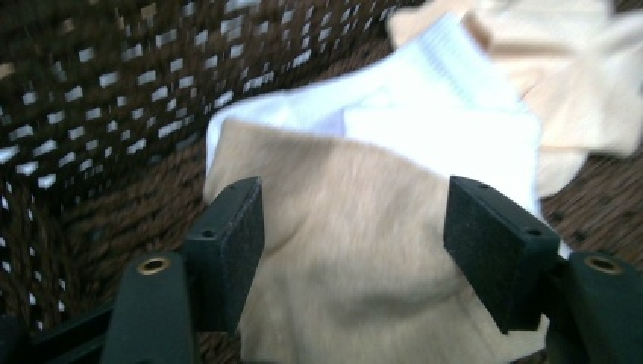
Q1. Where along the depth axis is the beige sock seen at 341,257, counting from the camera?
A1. About 125 millimetres

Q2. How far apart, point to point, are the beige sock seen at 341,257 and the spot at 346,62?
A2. About 120 millimetres

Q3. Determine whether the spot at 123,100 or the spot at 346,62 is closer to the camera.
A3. The spot at 123,100

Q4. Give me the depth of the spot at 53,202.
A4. About 155 millimetres

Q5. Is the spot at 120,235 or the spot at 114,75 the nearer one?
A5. The spot at 114,75

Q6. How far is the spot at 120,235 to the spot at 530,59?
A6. About 219 millimetres

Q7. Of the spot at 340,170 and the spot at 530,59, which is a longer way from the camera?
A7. The spot at 530,59

